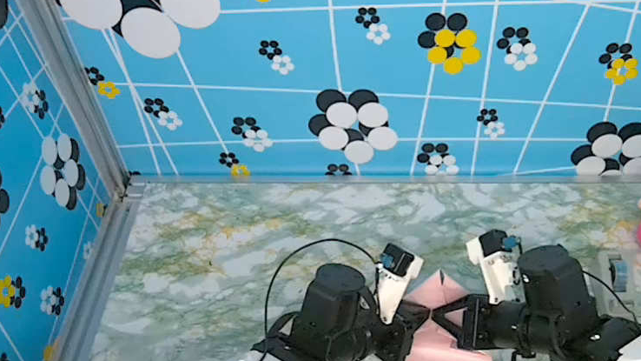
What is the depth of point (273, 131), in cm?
119.9
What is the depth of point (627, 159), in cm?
124.0
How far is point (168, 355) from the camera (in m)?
0.998
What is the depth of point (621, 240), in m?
1.136
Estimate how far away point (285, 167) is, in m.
1.254
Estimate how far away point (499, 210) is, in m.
1.182
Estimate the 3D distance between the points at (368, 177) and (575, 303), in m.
0.663
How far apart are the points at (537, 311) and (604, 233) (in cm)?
49.9
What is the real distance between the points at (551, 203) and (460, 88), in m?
0.277
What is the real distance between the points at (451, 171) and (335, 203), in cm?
24.6
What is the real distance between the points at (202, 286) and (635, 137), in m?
0.833
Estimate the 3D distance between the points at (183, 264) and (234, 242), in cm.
9.5
